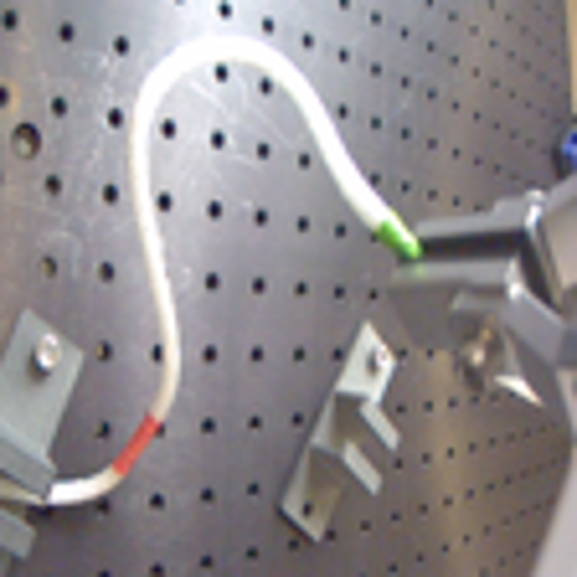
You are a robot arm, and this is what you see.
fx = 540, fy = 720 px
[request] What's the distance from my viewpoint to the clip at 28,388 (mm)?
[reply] approximately 189 millimeters
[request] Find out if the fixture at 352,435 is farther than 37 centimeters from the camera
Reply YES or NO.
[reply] NO
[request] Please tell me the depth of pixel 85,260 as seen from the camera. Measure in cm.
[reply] approximately 21.0 centimeters
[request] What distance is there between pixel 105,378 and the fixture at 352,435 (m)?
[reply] approximately 0.128 meters
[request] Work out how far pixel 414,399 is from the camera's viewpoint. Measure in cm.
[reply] approximately 32.1 centimeters
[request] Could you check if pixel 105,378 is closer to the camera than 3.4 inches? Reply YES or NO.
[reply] NO
